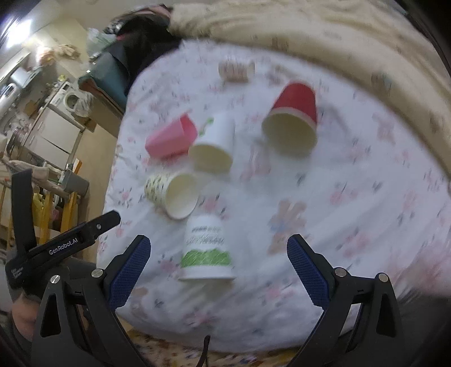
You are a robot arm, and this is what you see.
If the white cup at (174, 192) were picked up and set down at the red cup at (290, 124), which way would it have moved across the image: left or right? right
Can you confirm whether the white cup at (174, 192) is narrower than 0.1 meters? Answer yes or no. yes
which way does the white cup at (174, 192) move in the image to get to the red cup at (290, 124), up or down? up
